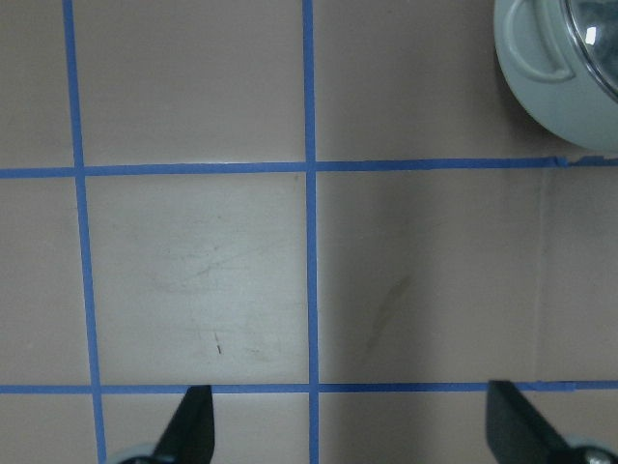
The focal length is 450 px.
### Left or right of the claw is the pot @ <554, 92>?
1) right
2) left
1) right

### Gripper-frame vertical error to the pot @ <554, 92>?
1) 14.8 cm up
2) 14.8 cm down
1) 14.8 cm up

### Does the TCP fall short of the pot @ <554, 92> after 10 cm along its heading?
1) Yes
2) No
1) Yes

